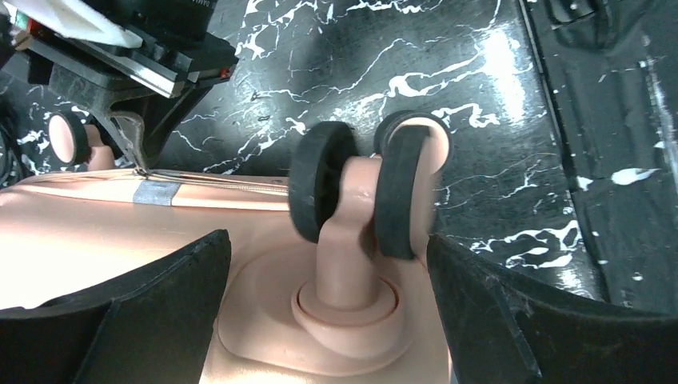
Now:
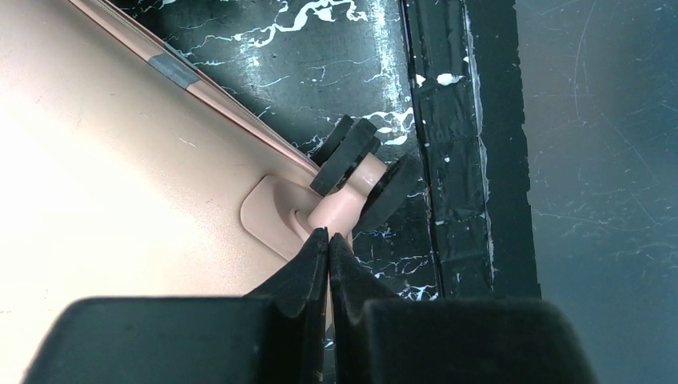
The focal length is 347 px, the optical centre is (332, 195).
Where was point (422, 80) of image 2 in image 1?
[588, 183]
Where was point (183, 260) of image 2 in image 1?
out of view
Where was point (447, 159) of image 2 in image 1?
[638, 278]
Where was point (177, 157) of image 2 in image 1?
out of view
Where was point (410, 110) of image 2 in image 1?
[573, 224]
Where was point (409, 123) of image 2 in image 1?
[574, 240]
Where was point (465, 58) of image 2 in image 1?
[659, 145]
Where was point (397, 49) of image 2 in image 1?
[546, 150]
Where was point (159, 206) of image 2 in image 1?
out of view
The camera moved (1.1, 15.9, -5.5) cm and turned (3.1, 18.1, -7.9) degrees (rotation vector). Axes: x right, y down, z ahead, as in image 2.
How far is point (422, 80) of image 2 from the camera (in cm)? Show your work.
Match in image 1: (588, 183)
Lens distortion: small
Corrected for the turn = (588, 183) rotated by (-3.1, -18.1, 7.9) degrees = (446, 225)
Parallax in y = 225 - 80 = 145 px
Pixels from centre = 225 - 195 = 30 px
Depth = (focal length * move down - pixels from centre * move ahead) / parallax = (347 * 15.9 - 30 * (-5.5)) / 145 = (5517.3 - (-165)) / 145 = 5682.3 / 145 = 39.2 cm
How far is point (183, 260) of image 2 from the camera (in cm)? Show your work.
Match in image 1: out of view, so can't triangulate
Depth: about 17.8 cm
